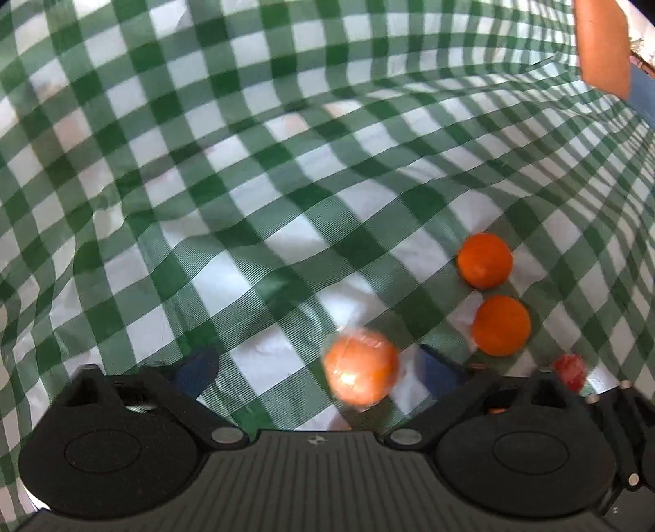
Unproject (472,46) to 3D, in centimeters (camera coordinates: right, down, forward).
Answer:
(23.4, -34.6, 32.1)

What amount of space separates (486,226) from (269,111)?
0.229 metres

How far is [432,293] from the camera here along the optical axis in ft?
0.603

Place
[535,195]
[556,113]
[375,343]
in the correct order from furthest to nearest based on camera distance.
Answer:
[556,113] > [535,195] > [375,343]

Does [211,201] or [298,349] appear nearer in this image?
[298,349]

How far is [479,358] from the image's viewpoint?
0.165 meters

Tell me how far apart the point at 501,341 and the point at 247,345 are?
0.486ft

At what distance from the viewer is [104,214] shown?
21.4cm

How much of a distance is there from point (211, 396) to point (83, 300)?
5.09 inches

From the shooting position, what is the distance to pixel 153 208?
219mm

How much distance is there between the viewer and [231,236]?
20.5cm

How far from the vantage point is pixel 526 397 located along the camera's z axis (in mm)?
66

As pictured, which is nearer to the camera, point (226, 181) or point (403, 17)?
point (226, 181)

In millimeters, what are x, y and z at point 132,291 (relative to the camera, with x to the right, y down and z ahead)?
(-132, 13, 187)

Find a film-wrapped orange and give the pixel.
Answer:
[360,370]

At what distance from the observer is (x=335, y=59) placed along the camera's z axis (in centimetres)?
26.9

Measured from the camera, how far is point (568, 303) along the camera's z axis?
17.2 centimetres

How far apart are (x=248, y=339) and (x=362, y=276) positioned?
0.078m
